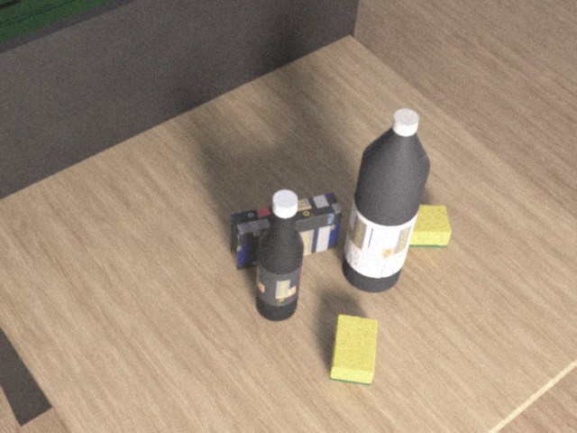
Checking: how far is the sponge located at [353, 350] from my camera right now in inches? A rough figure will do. 43in
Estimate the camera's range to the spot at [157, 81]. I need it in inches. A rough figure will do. 52in
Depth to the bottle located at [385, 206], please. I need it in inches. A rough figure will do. 41in
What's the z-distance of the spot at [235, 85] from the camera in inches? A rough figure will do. 57in
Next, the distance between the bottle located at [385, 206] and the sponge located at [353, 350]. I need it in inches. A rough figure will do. 8in
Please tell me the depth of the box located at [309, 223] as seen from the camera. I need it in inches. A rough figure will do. 46in
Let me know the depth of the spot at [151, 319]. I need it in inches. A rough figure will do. 45in
